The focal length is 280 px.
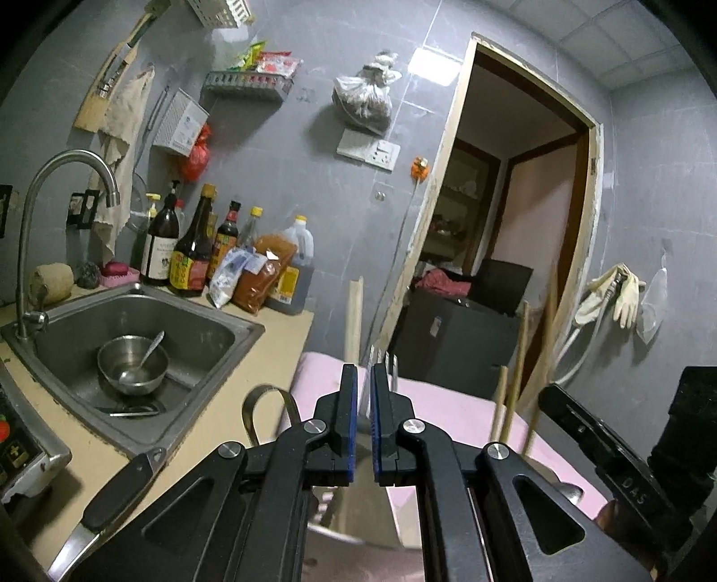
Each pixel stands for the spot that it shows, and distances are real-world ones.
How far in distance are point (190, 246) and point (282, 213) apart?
286mm

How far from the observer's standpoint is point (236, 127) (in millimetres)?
654

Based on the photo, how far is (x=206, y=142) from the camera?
61.5cm

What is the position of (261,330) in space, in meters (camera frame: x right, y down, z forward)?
(-0.199, 0.059, 0.534)

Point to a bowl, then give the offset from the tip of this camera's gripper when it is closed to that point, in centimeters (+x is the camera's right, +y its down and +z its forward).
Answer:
[131,361], offset (-48.2, 9.2, 29.0)

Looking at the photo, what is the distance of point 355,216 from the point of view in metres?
0.75

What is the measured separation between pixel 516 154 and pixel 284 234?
2.01 m

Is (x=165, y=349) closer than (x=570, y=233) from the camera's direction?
Yes

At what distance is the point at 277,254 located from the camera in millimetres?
646

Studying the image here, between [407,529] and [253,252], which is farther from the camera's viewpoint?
[253,252]

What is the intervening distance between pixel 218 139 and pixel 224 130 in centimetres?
3.4

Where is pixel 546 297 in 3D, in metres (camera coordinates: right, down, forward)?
(0.882, -0.020, 1.082)

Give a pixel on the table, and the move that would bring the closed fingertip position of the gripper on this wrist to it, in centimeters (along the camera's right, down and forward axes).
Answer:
(217, 407), offset (-16.7, 8.8, 14.3)

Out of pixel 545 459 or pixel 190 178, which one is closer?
pixel 545 459

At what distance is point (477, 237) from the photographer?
2.00 metres

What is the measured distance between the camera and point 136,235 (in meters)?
0.51

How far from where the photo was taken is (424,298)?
1.52m

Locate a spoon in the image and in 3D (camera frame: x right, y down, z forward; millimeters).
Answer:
(150, 352), at (-444, 107, 454)

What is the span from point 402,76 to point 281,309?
0.82 m

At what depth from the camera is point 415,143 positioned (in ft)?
2.34
